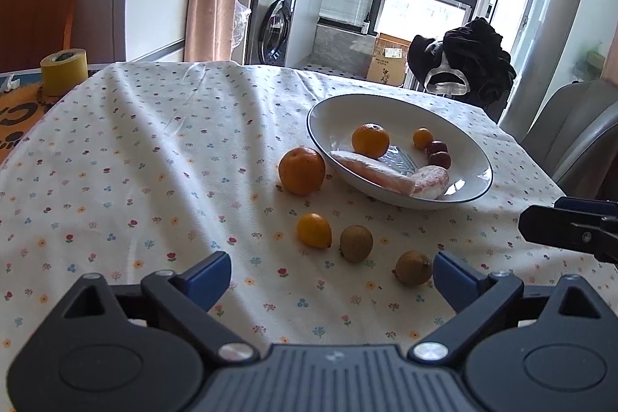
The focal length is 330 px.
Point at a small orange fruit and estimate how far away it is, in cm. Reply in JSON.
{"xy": [301, 169], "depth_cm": 27.9}
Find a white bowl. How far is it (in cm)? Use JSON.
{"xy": [333, 118], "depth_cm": 37.6}
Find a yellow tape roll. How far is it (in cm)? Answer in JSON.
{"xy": [63, 68], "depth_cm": 34.1}
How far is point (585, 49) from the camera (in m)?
1.008
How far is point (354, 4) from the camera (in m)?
2.643
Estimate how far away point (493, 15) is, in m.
1.865
